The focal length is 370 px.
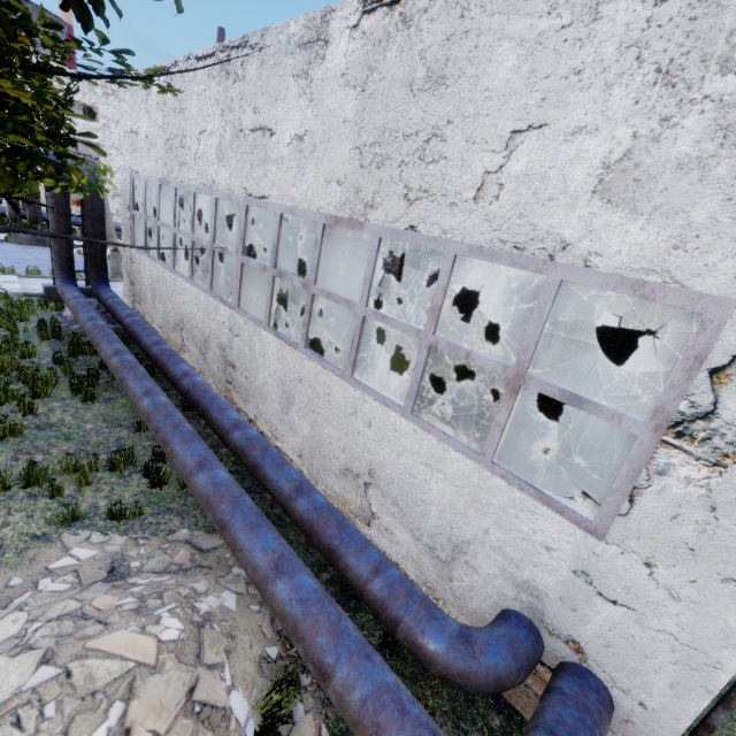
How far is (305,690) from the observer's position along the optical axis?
431cm

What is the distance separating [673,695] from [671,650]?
44cm

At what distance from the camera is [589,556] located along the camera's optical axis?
12.5 ft

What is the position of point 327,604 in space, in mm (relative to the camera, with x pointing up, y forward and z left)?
(-2579, 4016, 445)

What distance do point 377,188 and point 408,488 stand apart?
4.34 meters

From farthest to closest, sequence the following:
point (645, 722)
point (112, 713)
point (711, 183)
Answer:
1. point (645, 722)
2. point (112, 713)
3. point (711, 183)

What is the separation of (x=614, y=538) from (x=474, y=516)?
1.54 metres

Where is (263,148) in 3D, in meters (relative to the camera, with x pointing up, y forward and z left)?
(4.16, 6.98, 1.97)

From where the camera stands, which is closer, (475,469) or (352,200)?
(475,469)

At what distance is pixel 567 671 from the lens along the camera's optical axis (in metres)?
3.95

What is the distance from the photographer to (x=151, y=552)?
5.51 m

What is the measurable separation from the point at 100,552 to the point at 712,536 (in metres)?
7.27

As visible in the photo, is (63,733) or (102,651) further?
(102,651)

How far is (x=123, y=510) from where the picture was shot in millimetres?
5867

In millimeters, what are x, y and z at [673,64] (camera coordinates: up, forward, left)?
(2427, 2947, -2445)

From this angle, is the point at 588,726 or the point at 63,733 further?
the point at 588,726

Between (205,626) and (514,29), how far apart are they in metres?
7.14

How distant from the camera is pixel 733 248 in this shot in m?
2.83

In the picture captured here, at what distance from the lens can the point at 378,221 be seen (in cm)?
524

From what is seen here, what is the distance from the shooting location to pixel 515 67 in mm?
3758

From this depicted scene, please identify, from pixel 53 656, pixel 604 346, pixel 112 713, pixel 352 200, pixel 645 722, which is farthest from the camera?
pixel 604 346

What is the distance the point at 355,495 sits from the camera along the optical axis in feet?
20.6

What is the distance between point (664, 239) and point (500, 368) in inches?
73.3
